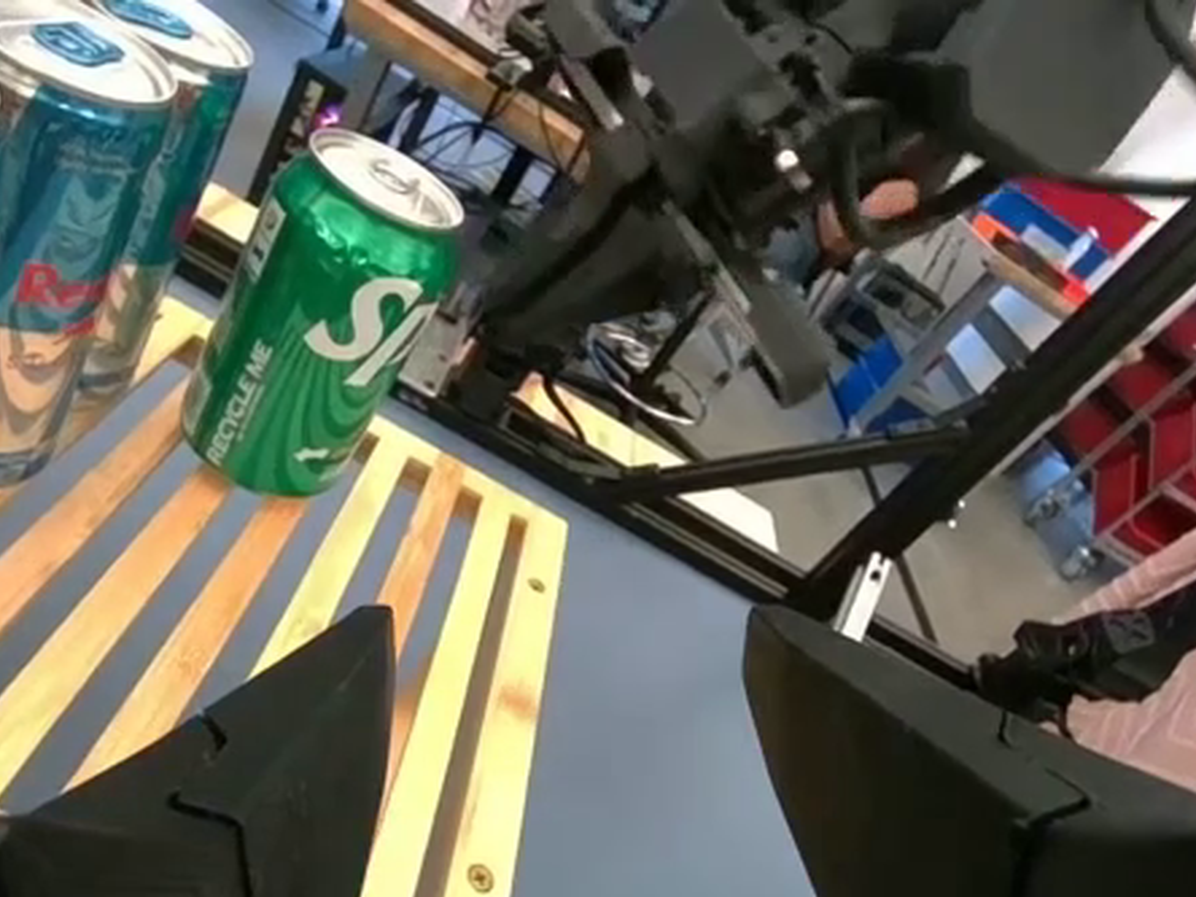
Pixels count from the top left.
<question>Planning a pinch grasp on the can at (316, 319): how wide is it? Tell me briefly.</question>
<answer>I'd put it at 5.8 cm.</answer>
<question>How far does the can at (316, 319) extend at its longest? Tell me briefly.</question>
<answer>12.5 cm.</answer>
